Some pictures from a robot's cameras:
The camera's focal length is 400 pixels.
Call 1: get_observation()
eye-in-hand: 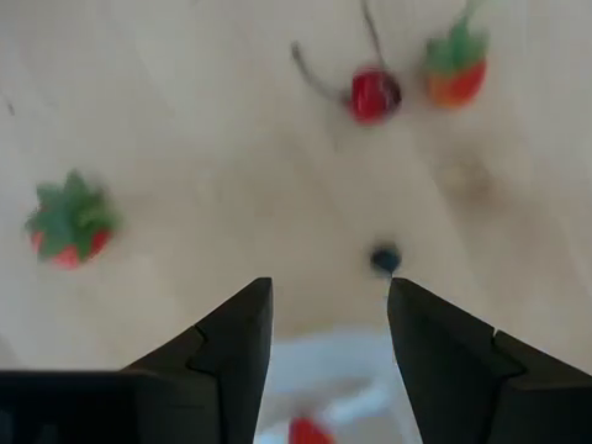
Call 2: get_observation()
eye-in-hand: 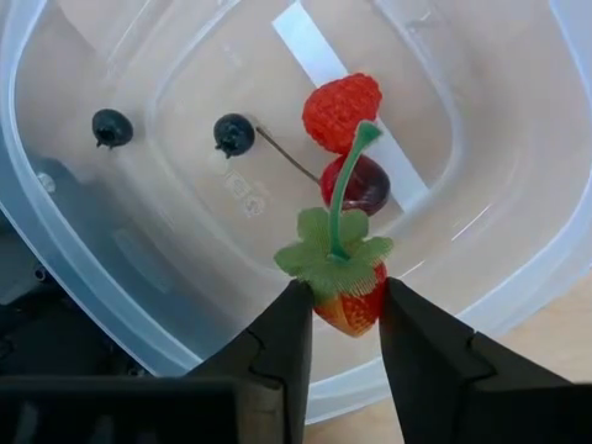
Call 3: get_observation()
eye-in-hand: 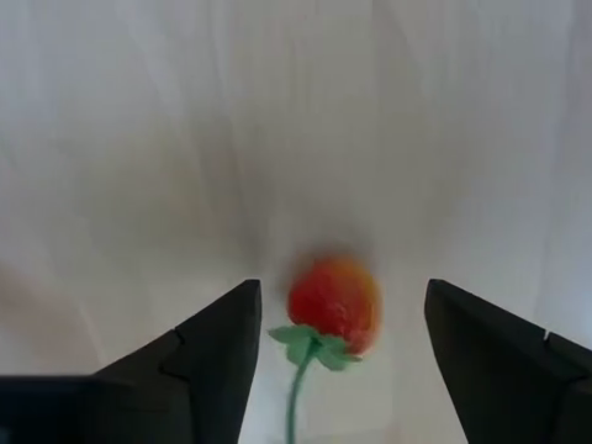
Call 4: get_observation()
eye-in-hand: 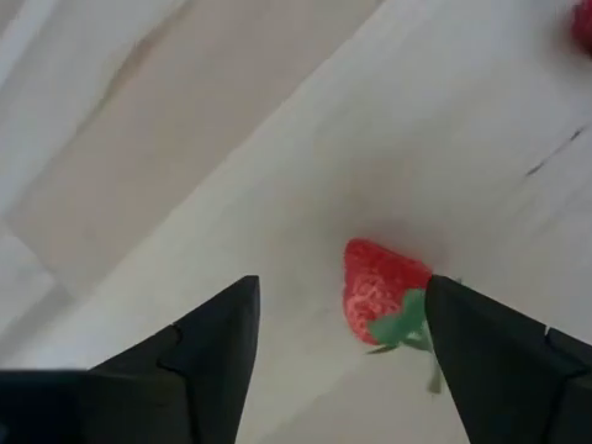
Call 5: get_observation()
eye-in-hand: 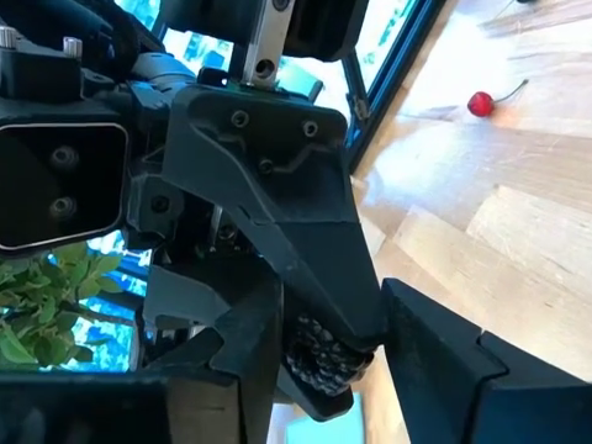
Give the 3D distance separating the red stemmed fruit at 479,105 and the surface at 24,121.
They're about 36.6 cm apart.
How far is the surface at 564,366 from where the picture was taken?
The depth is 22.1 cm.
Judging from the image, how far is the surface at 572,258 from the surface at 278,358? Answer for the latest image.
Roughly 23.2 cm.
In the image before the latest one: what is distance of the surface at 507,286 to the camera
Approximately 15.1 cm.
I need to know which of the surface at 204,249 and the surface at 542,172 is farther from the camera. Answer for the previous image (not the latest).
The surface at 204,249.
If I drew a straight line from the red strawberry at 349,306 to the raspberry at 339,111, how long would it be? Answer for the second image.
About 6.6 cm, straight-line.
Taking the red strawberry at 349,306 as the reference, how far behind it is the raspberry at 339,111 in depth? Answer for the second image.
Looks like 3.6 cm.
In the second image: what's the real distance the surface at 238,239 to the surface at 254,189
Close to 2.4 cm.
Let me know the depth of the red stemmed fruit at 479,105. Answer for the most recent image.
Roughly 37.1 cm.
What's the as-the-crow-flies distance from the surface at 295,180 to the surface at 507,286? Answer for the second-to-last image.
About 9.1 cm, straight-line.
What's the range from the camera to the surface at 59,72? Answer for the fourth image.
Looks like 15.7 cm.
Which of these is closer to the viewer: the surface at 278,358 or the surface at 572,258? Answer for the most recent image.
The closer one is the surface at 278,358.
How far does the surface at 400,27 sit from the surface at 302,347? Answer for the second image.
Around 12.5 cm, point to point.
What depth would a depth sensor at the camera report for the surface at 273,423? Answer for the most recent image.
About 52.5 cm.
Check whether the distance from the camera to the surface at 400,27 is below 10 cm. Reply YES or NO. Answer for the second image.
NO.
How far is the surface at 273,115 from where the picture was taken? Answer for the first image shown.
Somewhere near 19.2 cm.
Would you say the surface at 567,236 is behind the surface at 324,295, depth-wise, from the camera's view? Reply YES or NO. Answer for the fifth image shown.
YES.
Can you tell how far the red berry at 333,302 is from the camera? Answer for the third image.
It's 10.8 cm away.
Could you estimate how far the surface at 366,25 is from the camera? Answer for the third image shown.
Somewhere near 9.7 cm.
